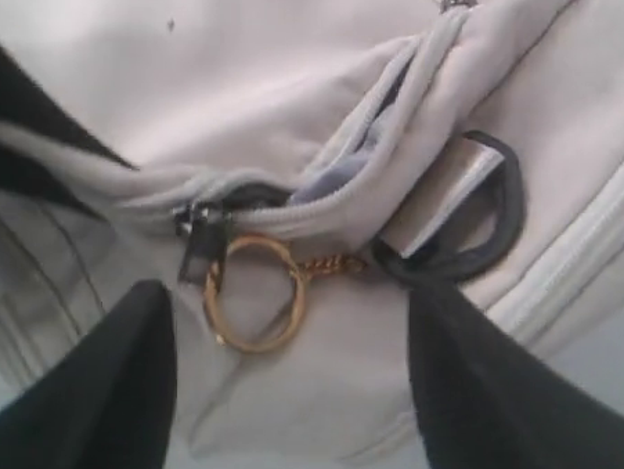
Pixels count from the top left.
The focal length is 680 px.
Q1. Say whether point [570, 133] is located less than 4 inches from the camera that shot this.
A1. no

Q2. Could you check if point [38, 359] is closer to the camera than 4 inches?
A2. no

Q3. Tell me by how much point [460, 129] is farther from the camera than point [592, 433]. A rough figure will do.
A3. 5 inches

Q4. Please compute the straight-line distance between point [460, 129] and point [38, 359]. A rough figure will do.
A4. 6 inches

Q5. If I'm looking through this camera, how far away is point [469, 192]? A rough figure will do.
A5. 7 inches

